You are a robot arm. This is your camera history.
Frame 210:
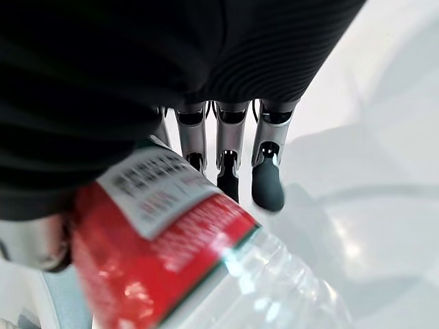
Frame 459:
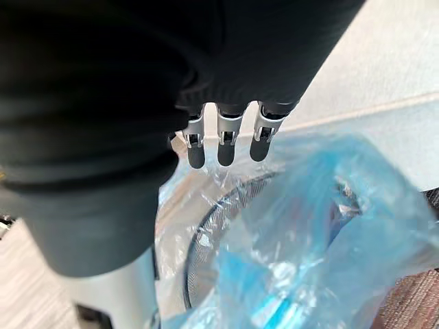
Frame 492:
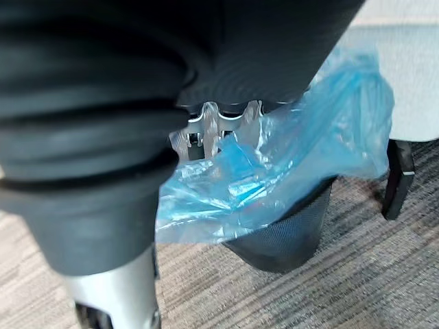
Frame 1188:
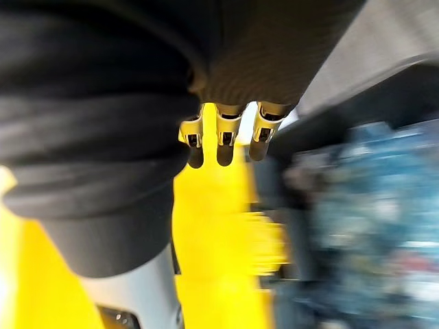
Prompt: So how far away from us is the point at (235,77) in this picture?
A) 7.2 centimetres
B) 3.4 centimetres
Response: A)

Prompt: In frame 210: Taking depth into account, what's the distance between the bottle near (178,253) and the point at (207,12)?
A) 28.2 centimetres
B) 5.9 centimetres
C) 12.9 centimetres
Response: B)

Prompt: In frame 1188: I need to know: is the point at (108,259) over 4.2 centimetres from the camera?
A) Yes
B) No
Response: A)

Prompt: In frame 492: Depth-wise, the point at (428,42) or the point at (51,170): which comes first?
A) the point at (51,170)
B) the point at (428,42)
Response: A)

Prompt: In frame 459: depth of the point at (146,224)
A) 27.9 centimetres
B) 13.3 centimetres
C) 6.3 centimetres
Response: C)

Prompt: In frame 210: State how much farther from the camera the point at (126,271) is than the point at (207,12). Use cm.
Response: 2.1 centimetres

